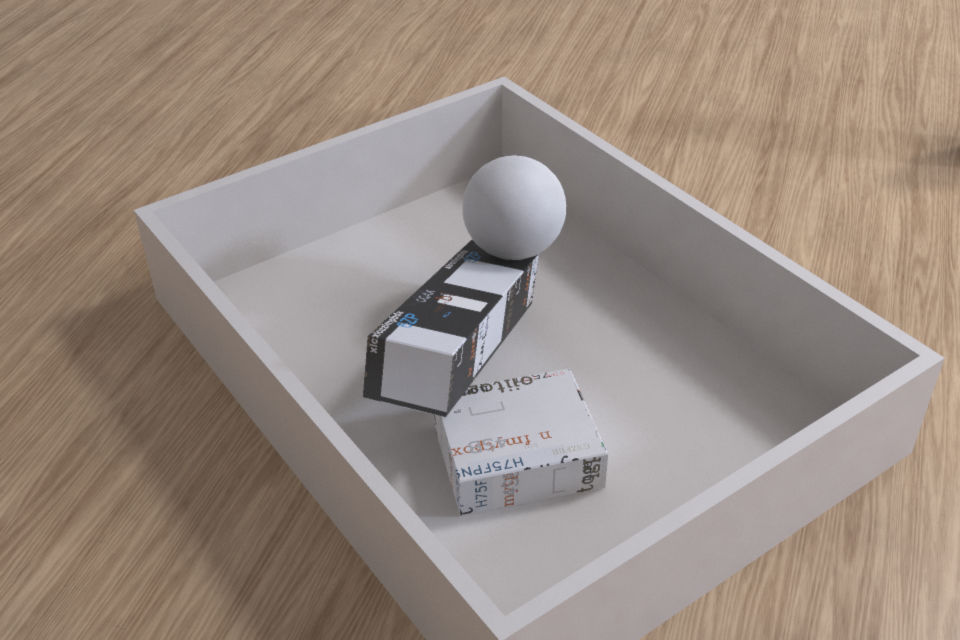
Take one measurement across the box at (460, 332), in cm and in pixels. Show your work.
Physical size ~ 6.0 cm
Opposite edges: (411, 295), (491, 356)
Size in pixels = sqrt((491 - 411)**2 + (356 - 295)**2) = 101 px
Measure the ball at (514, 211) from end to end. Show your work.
Physical size ~ 6.4 cm
Opposite edges: (514, 156), (514, 259)
Size in pixels = 259 - 156 = 103 px
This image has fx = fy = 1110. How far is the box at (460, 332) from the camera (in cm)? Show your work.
Depth = focal length * physical size / size in pixels = 1110 * 6.0 / 101 = 65.9 cm
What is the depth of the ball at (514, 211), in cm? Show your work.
Depth = focal length * physical size / size in pixels = 1110 * 6.4 / 103 = 69.0 cm
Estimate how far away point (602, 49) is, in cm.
104.5
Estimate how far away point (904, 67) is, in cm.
101.0
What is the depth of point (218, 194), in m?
0.74
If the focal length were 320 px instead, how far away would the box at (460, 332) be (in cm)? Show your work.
Depth = focal length * physical size / size in pixels = 320 * 6.0 / 101 = 19.0 cm
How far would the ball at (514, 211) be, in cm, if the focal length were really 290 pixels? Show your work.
Depth = focal length * physical size / size in pixels = 290 * 6.4 / 103 = 18.0 cm
